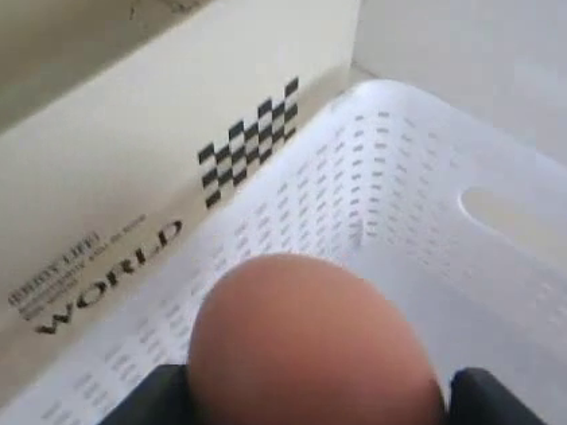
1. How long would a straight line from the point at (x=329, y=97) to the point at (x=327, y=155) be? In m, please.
~0.038 metres
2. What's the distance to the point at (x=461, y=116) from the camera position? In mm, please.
The point at (x=461, y=116) sits about 205 millimetres away.
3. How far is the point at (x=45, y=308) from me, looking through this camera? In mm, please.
Roughly 194 millimetres from the viewpoint.
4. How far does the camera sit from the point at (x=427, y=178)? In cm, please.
Somewhere near 23.0 centimetres.
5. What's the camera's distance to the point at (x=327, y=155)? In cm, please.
Somewhere near 21.8 centimetres.
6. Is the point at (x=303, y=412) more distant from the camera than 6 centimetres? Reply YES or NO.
YES.
